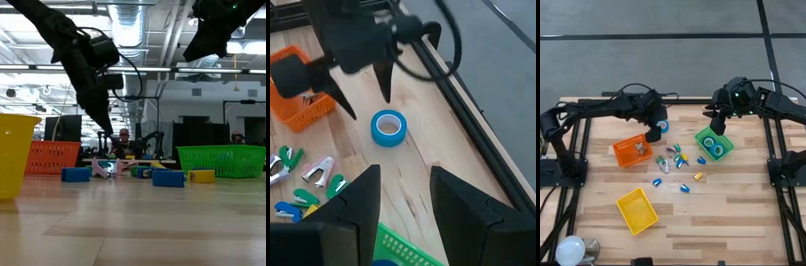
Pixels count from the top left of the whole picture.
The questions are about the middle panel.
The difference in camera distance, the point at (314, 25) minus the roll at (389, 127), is -17 centimeters.
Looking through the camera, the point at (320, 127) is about 42 centimeters away.
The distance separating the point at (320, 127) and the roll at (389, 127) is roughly 12 centimeters.
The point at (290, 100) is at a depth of 44 centimeters.
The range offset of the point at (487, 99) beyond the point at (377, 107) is 119 centimeters.
